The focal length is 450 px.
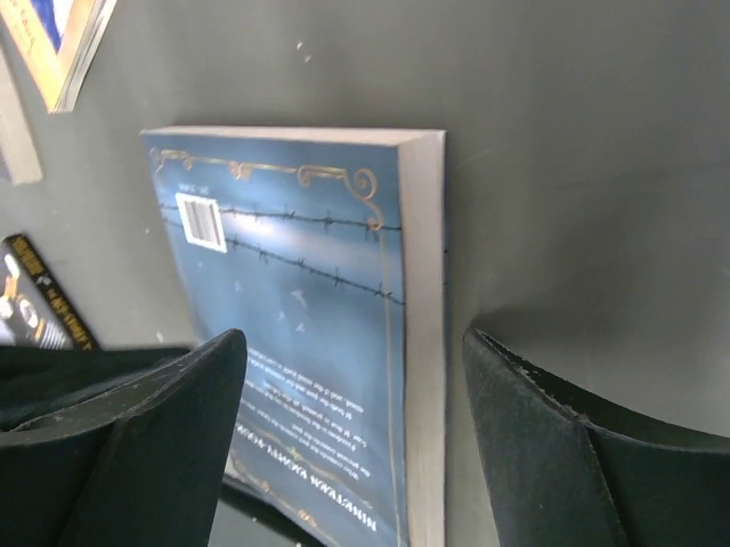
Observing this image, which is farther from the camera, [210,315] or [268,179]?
[210,315]

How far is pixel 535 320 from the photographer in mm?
133

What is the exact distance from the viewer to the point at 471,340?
0.14 metres

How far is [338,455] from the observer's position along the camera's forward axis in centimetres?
19.2

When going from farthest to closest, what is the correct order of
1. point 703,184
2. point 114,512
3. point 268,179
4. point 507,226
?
point 268,179 → point 507,226 → point 703,184 → point 114,512

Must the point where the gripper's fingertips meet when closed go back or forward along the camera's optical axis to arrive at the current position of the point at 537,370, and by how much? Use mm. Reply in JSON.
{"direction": "back", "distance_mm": 44}

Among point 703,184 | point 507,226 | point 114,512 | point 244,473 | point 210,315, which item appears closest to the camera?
point 114,512

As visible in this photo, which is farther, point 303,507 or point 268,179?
point 303,507

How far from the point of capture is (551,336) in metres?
0.13

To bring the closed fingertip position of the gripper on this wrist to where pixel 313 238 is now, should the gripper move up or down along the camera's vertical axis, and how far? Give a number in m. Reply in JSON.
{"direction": "up", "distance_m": 0.033}

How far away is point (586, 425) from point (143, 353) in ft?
0.64

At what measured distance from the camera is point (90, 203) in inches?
11.93

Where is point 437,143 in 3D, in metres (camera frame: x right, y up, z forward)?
(0.020, 0.038, 0.126)

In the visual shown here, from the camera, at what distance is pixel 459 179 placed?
0.426ft

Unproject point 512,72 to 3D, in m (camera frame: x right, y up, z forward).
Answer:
(0.037, 0.051, 0.110)

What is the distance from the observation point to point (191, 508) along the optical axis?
0.10 metres

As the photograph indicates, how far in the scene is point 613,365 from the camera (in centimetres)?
12.4

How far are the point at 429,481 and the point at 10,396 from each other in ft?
0.52

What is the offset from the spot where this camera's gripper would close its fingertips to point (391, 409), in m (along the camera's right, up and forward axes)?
(0.013, -0.025, 0.005)

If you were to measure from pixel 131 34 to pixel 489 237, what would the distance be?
185mm

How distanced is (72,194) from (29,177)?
4.5 cm

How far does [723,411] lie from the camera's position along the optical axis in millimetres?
111

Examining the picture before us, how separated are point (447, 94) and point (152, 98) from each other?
0.505 ft

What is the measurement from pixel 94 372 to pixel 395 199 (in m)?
0.15

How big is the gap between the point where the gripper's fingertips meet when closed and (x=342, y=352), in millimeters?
14

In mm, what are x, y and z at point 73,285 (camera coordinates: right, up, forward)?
(-262, -7, 398)
